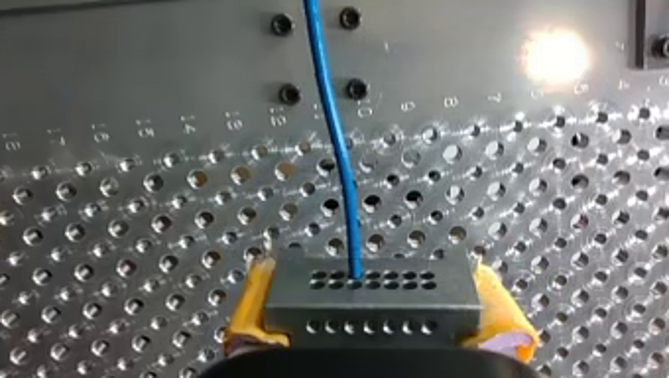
> what depth is pixel x=243, y=227 at
A. 47.1 cm
B. 28.5 cm
B
> What distance separates pixel x=142, y=8 from pixel x=384, y=201?
A. 23.9 cm
B. 41.5 cm
C. 13.7 cm
C
> Give me the depth of pixel x=486, y=136.
A. 13.9 cm
B. 27.5 cm
B
> What depth would a depth sensor at the camera report for pixel x=384, y=201?
A. 42.2 cm
B. 28.3 cm
B
> Quick one: depth of pixel x=189, y=89?
A. 27.1 cm
B. 96.2 cm
C. 51.1 cm
D. 14.4 cm
A
> Determine whether pixel x=142, y=8 is positioned at a distance of less than 10 cm from the camera.
A. Yes
B. No
B
> What's the 3D distance pixel x=486, y=136 to pixel x=189, y=89?
A. 13.8 cm
B. 26.2 cm
C. 7.3 cm
D. 49.6 cm
A
